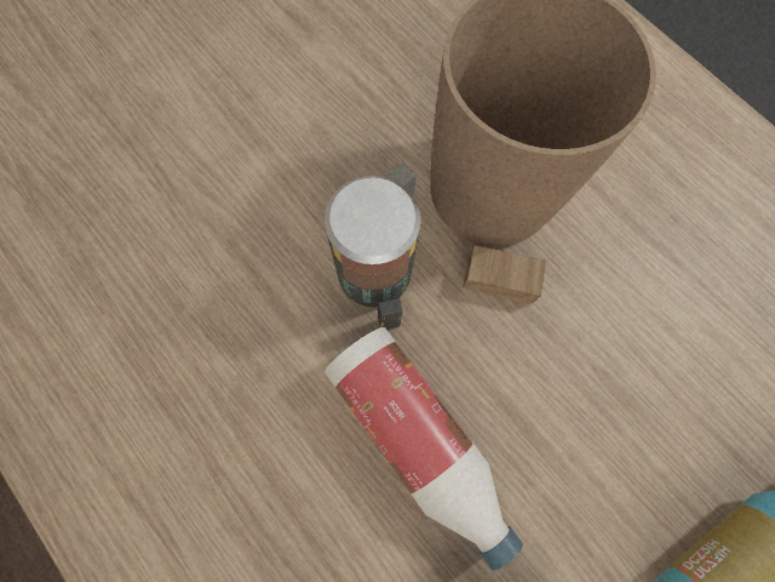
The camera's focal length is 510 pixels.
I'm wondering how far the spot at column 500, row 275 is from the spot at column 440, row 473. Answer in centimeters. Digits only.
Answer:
17.2
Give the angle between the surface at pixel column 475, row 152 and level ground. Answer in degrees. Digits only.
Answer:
89
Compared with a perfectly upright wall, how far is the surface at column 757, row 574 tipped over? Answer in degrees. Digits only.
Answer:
79
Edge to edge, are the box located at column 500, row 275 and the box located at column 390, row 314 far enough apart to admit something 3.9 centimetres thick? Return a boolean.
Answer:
True
